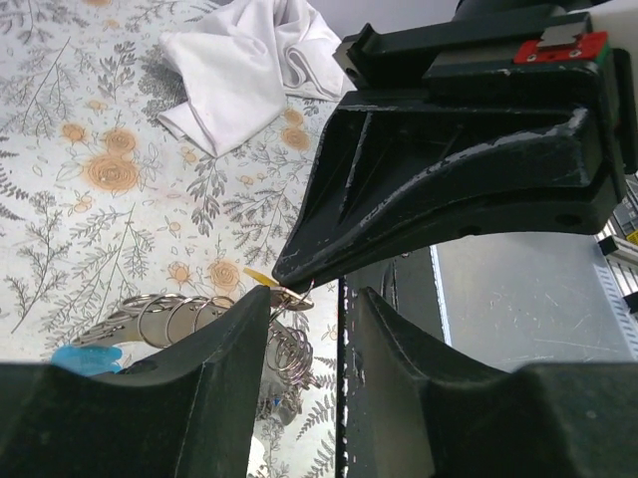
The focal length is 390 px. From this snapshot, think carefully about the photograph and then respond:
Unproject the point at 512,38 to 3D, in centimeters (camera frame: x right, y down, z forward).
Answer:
(5.2, -5.6, 10.4)

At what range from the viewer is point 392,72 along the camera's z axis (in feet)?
0.481

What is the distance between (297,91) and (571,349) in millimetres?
496

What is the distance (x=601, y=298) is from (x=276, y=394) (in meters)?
0.552

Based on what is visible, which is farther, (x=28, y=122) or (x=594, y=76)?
(x=28, y=122)

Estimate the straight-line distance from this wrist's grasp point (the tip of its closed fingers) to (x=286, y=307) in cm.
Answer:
2.6

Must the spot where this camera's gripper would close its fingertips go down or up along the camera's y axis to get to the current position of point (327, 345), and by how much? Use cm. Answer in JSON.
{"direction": "down", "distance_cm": 7.4}

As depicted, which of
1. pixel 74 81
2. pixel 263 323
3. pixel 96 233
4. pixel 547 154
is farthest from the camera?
pixel 74 81

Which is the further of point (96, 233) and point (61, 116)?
point (61, 116)

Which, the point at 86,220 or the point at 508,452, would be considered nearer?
the point at 508,452

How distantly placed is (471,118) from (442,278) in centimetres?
36.5

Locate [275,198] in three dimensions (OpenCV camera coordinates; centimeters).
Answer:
(-5.0, -4.9, 42.0)

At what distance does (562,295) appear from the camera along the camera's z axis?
549 millimetres

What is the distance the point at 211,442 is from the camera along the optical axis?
0.247ft

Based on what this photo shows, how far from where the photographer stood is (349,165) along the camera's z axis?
0.168m

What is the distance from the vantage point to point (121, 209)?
33.8cm

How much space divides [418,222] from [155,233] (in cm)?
27.0

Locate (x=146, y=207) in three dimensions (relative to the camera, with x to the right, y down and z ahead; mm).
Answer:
(-159, -33, 349)

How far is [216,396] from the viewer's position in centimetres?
7.8

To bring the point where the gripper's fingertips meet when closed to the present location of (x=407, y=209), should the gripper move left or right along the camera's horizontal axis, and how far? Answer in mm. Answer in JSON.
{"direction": "right", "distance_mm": 33}

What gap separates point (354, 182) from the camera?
0.496ft

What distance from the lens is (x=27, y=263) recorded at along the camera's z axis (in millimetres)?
284

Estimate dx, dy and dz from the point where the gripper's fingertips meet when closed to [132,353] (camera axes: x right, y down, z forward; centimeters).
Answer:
(-13.5, 6.1, 13.3)

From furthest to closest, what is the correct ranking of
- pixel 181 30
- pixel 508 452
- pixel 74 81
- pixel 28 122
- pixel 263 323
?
pixel 181 30 → pixel 74 81 → pixel 28 122 → pixel 263 323 → pixel 508 452

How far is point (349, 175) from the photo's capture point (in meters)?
0.166

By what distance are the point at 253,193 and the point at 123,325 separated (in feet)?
0.897

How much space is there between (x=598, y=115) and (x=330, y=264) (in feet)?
0.315
